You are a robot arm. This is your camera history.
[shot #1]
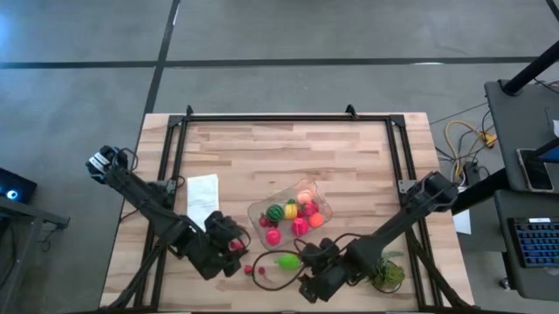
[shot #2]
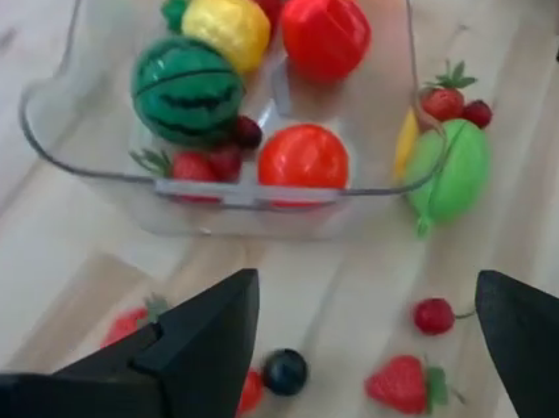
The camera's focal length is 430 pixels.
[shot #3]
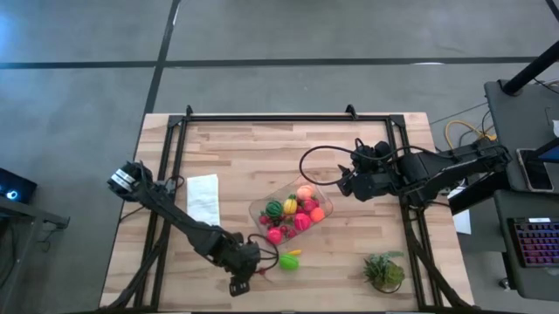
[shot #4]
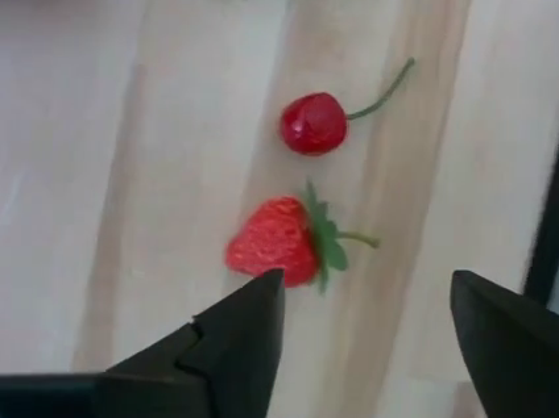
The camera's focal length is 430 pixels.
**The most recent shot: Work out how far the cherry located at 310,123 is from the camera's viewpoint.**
around 14.6 centimeters

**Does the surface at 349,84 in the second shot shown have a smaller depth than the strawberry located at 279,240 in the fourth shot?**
no

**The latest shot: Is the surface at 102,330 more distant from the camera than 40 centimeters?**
no

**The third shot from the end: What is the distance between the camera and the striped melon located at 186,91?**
around 23.2 centimeters

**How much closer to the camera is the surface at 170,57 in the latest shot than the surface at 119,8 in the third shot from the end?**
16.1 centimeters

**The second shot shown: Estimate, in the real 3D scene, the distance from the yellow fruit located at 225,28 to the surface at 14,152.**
around 14.6 centimeters

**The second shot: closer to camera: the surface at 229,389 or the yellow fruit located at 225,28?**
the surface at 229,389

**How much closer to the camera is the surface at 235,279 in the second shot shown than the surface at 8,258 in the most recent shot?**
5.1 centimeters

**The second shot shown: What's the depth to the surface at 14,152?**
around 27.3 centimeters

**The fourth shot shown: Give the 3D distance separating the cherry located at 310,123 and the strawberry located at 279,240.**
around 4.2 centimeters

